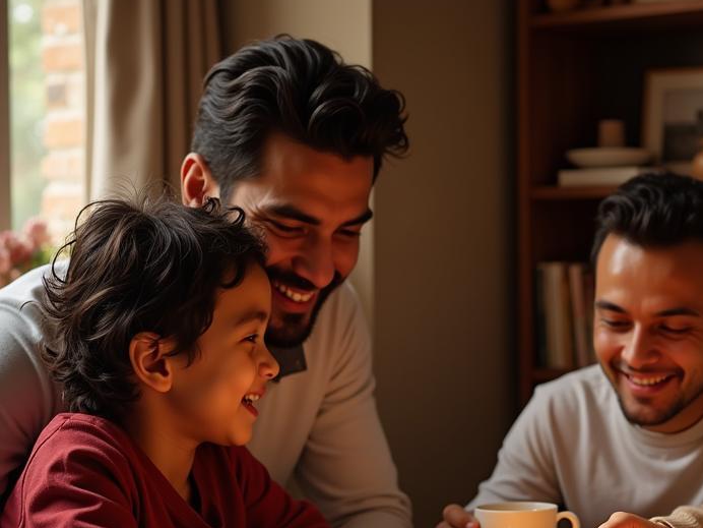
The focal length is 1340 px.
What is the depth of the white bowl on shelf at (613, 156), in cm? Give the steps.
Endpoints: (566, 157), (650, 157)
Actual size ~ 22.3 cm
Apparent size = 650 - 566 = 84 px
Distance = focal length * actual size / apparent size = 1340 * 22.3 / 84 = 355.7 cm
